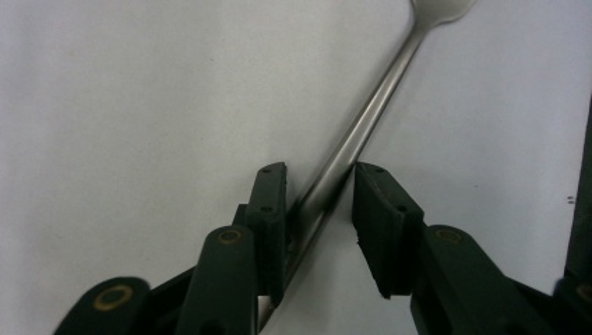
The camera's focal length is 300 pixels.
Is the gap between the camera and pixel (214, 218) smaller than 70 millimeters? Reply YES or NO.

NO

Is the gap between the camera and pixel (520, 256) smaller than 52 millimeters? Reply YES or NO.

NO

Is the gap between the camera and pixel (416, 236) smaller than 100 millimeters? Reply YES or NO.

YES

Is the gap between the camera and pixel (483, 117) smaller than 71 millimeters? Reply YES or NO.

NO

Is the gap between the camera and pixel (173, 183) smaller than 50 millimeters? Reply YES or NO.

NO

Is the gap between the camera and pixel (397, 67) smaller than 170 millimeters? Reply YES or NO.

YES

